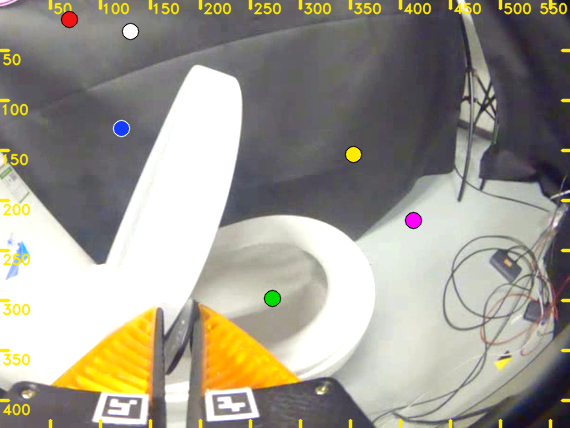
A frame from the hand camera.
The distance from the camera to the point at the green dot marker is 442 millimetres.
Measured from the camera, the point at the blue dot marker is 623 millimetres away.
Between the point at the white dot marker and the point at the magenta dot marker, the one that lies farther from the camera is the point at the magenta dot marker.
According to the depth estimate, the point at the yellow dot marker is 808 millimetres from the camera.
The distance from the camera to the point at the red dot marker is 421 millimetres.
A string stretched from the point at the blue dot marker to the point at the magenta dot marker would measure 955 millimetres.
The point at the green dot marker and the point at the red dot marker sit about 766 millimetres from each other.
